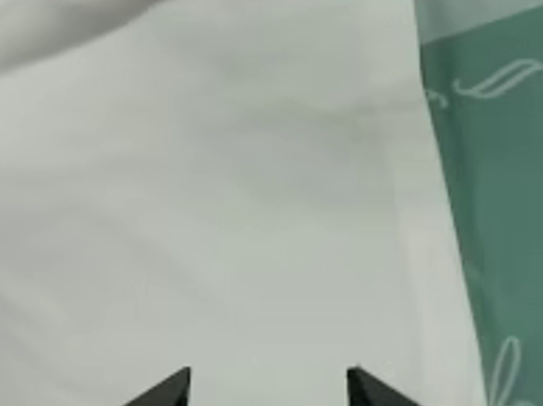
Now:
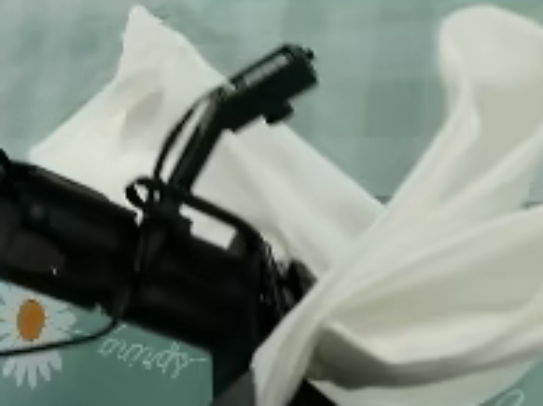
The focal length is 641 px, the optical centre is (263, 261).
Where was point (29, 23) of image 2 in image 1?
out of view
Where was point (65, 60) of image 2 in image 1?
out of view
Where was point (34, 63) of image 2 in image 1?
out of view
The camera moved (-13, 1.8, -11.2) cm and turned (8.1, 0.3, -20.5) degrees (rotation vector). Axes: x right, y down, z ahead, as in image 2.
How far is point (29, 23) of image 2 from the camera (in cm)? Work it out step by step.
Same point in image 1: out of view, so can't triangulate
Depth by eye ≈ 65.6 cm
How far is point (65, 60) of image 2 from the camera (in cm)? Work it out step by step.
Same point in image 1: out of view, so can't triangulate
Depth by eye ≈ 62.2 cm
